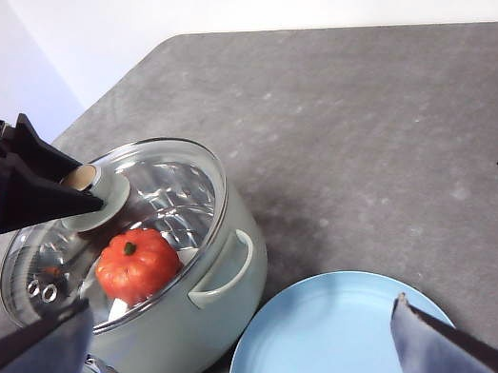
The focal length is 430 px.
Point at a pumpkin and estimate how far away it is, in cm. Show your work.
Location: (137, 265)
Edges: (104, 290), (165, 240)
Apparent span = √((165 - 104)² + (290 - 240)²) = 79 px
True span ≈ 7.6 cm
Distance = focal length × true span / apparent span = 430 × 7.6 / 79 = 41.4 cm
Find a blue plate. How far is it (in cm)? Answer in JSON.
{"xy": [332, 362], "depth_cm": 39.1}
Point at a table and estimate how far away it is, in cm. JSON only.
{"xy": [389, 143], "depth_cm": 54.4}
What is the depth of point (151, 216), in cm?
52.8
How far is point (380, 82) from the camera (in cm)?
63.2
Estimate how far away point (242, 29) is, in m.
0.92
